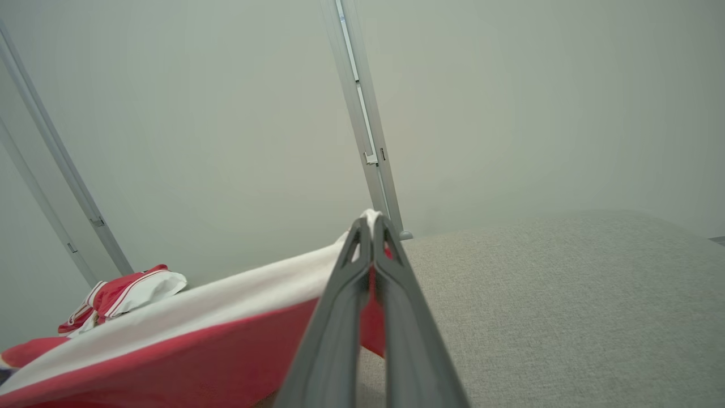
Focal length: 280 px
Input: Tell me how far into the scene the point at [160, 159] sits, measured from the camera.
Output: 78.7 centimeters.
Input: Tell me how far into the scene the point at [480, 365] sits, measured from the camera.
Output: 24.5 centimeters.
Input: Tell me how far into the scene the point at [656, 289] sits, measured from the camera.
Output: 27.1 centimeters.
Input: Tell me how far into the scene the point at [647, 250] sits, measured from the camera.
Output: 32.6 centimeters.
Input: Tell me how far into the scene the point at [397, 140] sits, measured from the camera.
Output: 68.1 centimeters.
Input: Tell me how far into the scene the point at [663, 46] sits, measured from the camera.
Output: 53.4 centimeters.
